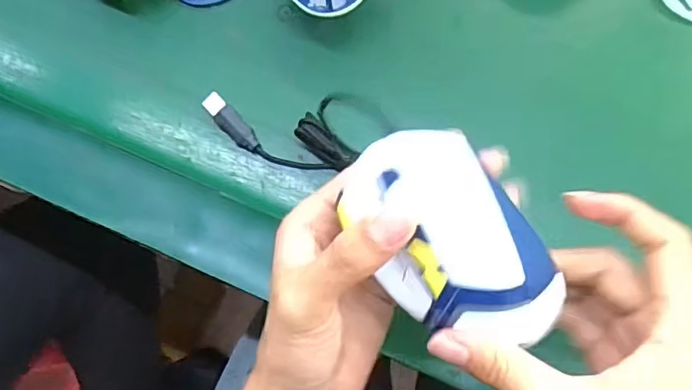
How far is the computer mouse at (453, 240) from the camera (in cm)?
23.5
